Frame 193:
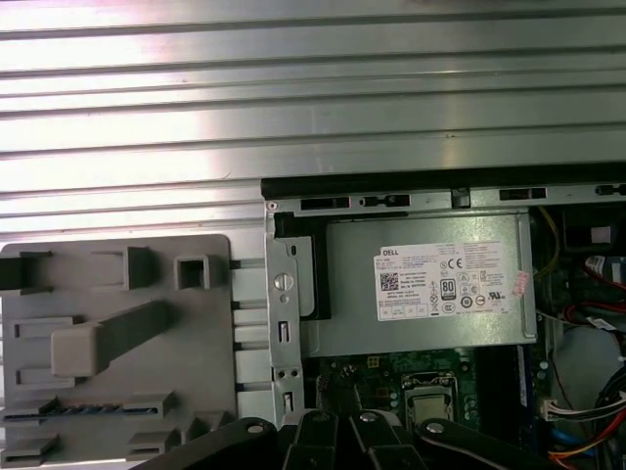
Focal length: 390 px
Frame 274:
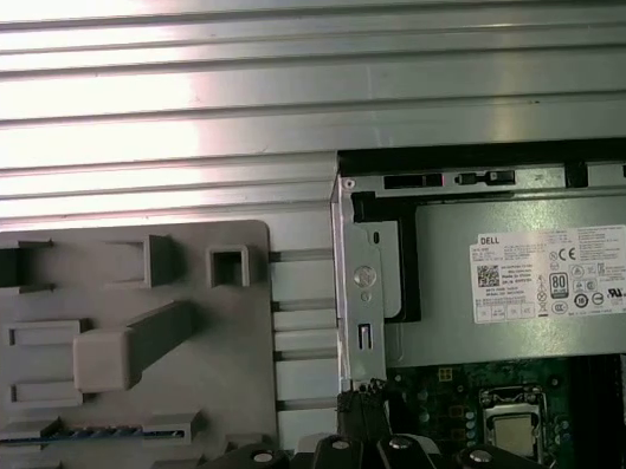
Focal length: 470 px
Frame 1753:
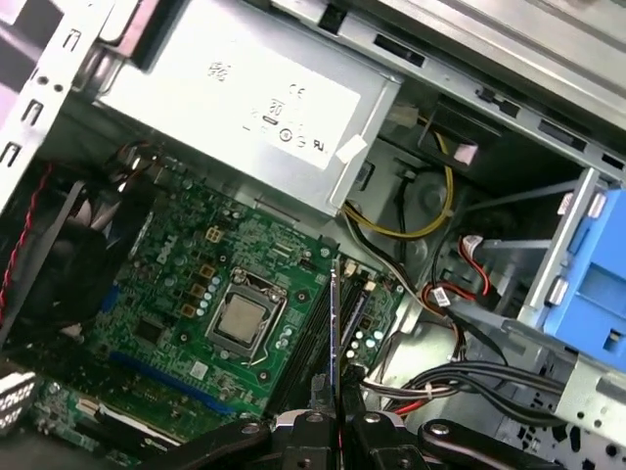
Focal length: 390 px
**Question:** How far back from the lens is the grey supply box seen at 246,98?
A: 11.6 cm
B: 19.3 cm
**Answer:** B

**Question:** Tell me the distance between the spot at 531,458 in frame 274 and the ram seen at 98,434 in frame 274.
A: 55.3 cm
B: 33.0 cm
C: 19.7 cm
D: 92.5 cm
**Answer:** B

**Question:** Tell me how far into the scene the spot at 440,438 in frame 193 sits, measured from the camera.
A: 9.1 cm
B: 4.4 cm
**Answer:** A

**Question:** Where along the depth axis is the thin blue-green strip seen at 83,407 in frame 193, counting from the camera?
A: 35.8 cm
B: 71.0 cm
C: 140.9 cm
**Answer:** A

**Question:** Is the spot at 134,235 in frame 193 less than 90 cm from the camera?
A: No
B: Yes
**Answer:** B

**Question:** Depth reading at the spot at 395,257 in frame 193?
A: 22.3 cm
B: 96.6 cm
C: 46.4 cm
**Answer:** A

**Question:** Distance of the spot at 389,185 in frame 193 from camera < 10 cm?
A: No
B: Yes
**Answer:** A

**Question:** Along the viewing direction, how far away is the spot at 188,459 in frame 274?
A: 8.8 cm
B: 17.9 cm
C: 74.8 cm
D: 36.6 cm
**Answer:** D

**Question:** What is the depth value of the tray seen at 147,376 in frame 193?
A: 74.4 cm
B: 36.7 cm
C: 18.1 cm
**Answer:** B

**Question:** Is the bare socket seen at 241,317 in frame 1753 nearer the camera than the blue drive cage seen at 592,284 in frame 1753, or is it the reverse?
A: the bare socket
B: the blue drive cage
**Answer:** B

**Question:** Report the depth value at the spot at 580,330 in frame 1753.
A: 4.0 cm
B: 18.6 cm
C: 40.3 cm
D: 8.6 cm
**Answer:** B

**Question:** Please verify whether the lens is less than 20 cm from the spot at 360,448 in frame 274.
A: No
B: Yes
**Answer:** B

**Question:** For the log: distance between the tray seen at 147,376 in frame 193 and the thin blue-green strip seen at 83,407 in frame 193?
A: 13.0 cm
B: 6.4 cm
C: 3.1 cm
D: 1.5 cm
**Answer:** B

